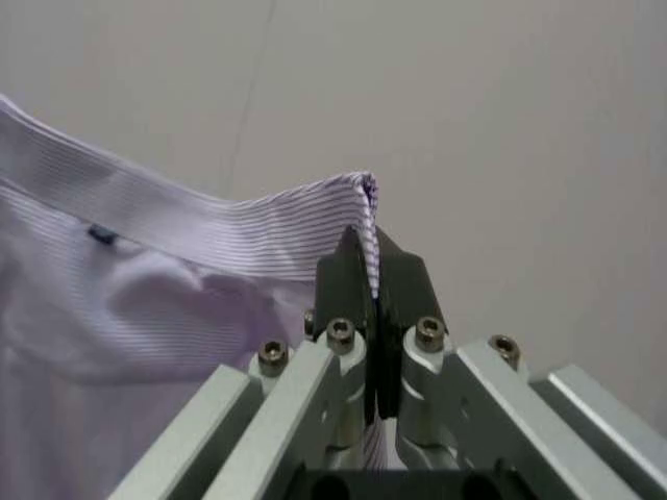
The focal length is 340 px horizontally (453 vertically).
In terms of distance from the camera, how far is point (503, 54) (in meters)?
0.488

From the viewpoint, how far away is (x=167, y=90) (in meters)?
0.570

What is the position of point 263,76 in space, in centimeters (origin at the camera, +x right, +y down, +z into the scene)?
(-10.9, -21.2, 54.4)

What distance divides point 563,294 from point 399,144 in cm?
30.1

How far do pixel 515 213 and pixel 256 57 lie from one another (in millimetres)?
442

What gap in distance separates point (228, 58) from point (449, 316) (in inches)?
18.62

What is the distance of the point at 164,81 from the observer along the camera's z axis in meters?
0.569

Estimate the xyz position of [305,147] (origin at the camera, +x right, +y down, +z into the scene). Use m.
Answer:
(-0.040, -0.126, 0.545)

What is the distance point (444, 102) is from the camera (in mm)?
507

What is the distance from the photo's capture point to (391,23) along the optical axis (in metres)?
0.507

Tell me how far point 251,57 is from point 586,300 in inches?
23.24

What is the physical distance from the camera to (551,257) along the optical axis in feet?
1.660

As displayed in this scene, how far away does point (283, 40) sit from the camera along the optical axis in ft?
1.751

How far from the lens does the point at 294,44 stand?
1.746 ft

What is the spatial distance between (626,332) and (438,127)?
1.194 feet

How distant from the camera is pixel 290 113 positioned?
544 mm

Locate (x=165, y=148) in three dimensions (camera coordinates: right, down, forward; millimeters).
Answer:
(-286, -134, 581)

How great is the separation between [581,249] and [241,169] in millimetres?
535
